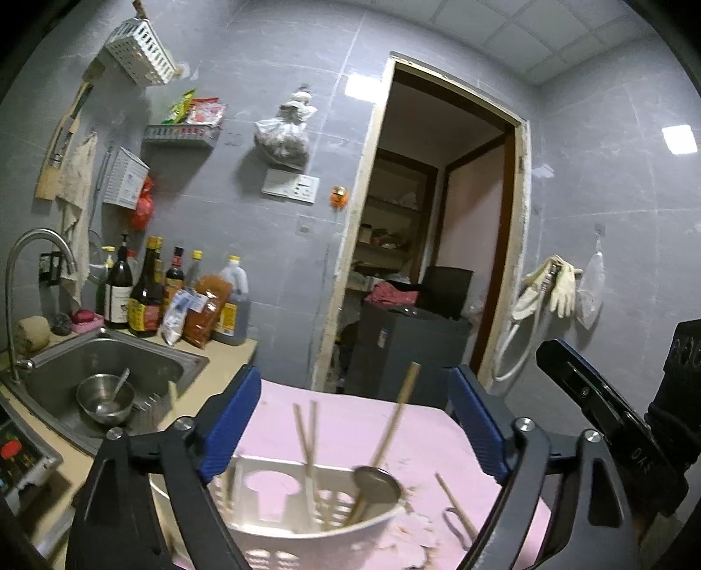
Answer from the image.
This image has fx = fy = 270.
Locate a doorway with one point. -> 438,245
Of the metal spoon @ 374,482 and the spot at pixel 483,236, which one is farther from the camera? -> The spot at pixel 483,236 is more distant.
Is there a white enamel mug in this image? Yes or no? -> no
Give a pixel on the pink mat, and its distance along the optical axis in millimetres. -> 429,442, 437 mm
Locate a steel sink and estimate the distance from the camera (millimetres). -> 175,360, 514 mm
